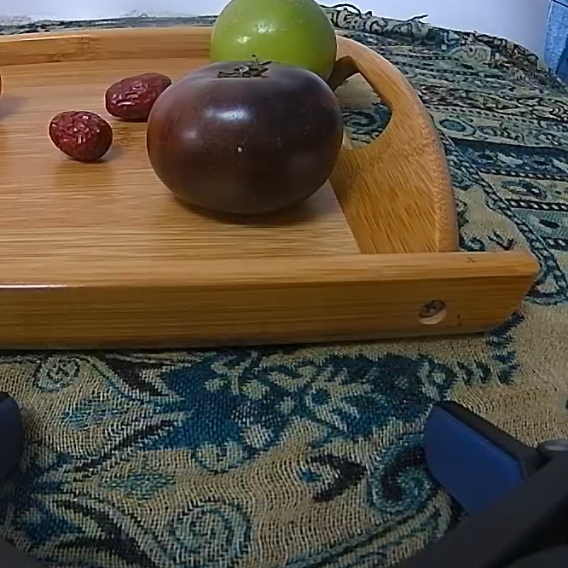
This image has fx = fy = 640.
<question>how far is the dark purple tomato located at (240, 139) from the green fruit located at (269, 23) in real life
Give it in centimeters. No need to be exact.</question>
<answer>about 10 centimeters</answer>
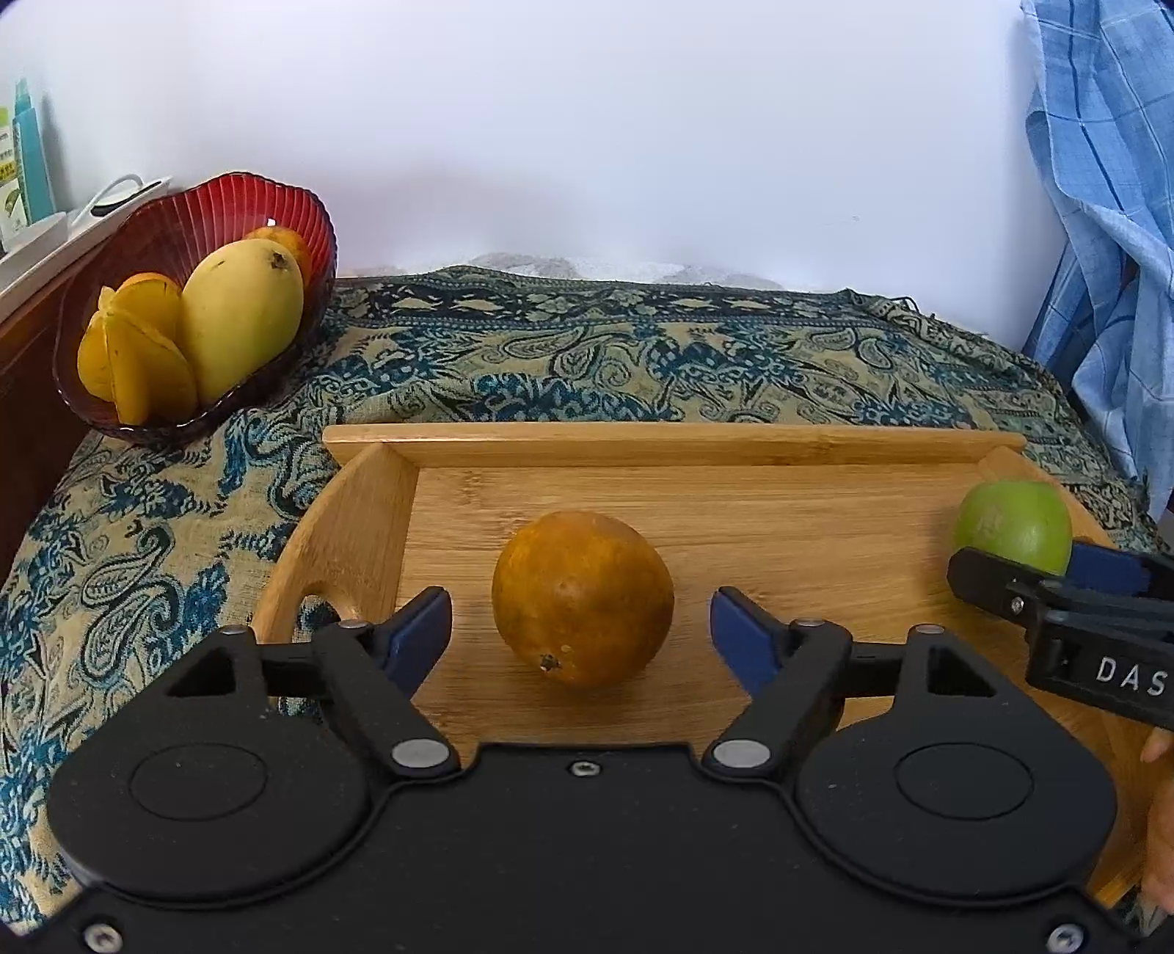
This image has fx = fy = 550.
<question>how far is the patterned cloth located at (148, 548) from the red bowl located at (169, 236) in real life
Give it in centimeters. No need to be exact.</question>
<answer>about 26 centimeters</answer>
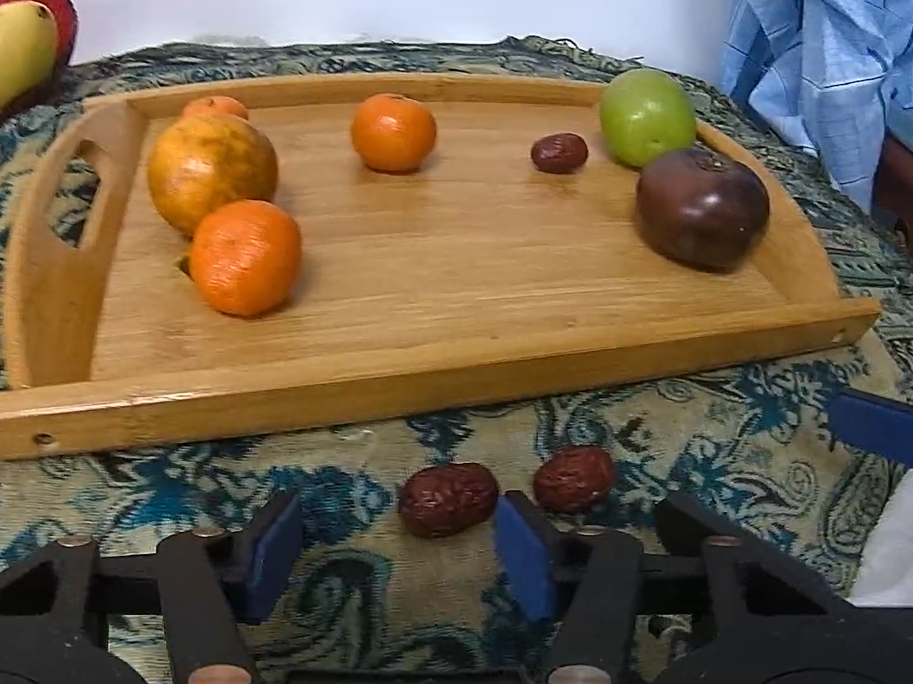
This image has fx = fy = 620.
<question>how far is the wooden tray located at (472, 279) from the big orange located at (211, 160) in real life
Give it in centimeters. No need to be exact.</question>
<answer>about 11 centimeters</answer>
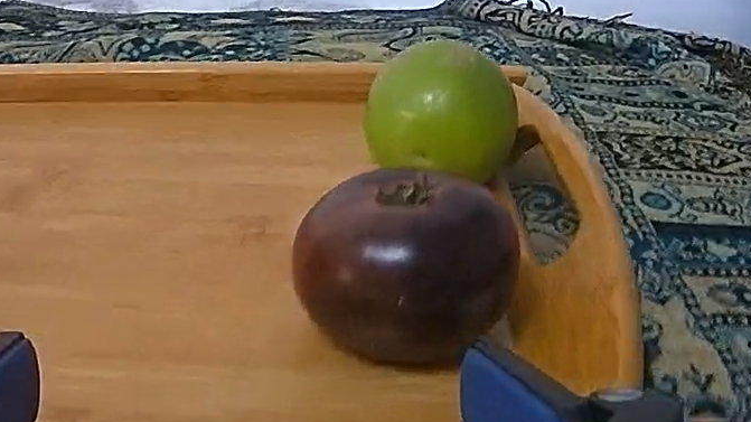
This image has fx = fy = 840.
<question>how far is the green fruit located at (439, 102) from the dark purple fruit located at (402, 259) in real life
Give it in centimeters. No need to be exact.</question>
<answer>about 9 centimeters</answer>
